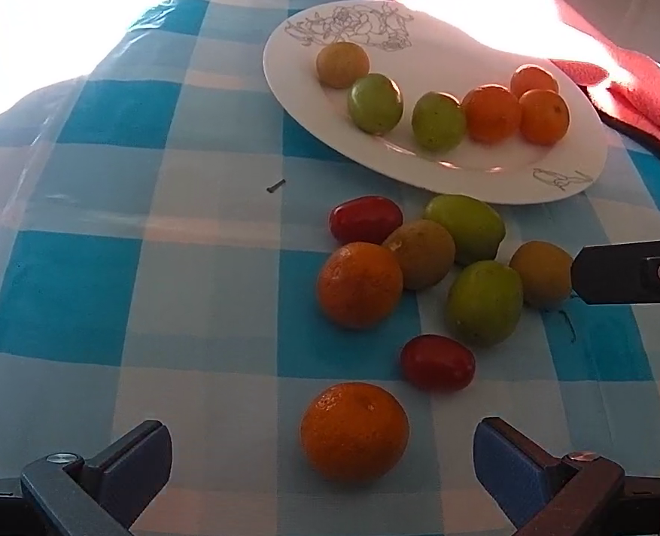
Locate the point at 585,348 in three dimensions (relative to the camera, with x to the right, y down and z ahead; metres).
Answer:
(0.113, 0.035, 0.229)

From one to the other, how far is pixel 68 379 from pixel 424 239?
14.5cm

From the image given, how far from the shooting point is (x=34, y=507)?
0.079 meters

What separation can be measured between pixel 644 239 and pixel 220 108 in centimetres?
24.5

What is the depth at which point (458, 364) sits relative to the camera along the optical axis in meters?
0.198

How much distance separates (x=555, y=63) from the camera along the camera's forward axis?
357mm

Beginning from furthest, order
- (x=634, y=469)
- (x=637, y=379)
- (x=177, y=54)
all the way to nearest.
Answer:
(x=177, y=54), (x=637, y=379), (x=634, y=469)

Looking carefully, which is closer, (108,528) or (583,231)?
(108,528)

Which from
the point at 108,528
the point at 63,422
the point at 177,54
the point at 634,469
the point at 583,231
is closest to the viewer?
the point at 108,528

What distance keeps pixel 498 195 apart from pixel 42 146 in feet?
0.732

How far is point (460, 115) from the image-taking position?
275 mm

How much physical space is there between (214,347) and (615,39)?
1.550 metres

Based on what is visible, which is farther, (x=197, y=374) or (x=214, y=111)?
(x=214, y=111)

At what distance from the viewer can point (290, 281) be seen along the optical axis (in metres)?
0.225

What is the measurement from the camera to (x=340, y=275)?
0.202 metres

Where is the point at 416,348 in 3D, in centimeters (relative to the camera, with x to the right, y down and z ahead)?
(3.1, 2.9, 19.9)

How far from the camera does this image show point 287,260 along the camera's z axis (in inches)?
9.11

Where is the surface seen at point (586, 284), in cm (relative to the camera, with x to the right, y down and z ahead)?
(9.4, 0.5, 19.2)

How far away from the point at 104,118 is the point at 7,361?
0.140 metres

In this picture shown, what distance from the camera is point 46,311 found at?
198 mm

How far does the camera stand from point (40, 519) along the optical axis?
0.079m

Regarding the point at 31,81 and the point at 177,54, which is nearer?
the point at 31,81

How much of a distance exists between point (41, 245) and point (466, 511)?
197mm
